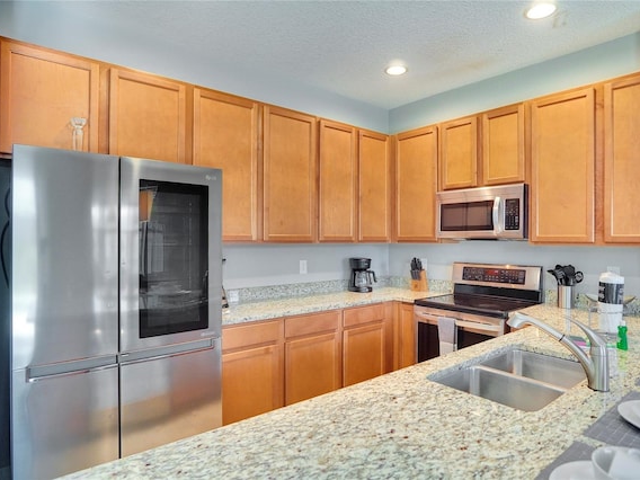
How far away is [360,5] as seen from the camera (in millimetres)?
2164

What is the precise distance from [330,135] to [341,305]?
1.44 metres

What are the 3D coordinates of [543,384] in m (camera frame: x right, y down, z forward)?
(0.86, 0.56, 1.48)

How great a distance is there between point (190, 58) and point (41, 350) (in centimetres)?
211

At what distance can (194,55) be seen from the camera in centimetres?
285

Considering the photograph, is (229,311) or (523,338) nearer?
(523,338)

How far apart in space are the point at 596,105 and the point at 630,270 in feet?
3.67

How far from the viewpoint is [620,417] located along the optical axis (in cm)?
101

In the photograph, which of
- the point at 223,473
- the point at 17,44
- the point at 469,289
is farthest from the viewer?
the point at 469,289

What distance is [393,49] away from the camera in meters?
2.67

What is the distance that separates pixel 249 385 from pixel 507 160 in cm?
245

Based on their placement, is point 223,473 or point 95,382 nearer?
point 223,473

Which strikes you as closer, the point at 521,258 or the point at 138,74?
the point at 138,74

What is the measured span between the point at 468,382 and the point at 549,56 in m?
2.50

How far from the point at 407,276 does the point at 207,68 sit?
2604 mm

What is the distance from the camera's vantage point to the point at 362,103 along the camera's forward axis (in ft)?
12.6

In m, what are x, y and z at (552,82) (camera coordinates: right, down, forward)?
(1.73, -1.17, 2.84)

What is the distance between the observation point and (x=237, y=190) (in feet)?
9.16

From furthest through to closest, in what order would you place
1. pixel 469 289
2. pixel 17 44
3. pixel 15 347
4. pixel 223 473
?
pixel 469 289
pixel 17 44
pixel 15 347
pixel 223 473

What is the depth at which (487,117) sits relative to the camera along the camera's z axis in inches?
119

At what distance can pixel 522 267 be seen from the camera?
3045 mm

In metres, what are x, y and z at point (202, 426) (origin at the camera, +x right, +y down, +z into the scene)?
(-0.66, 1.05, 2.24)

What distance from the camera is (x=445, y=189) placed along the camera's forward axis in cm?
331
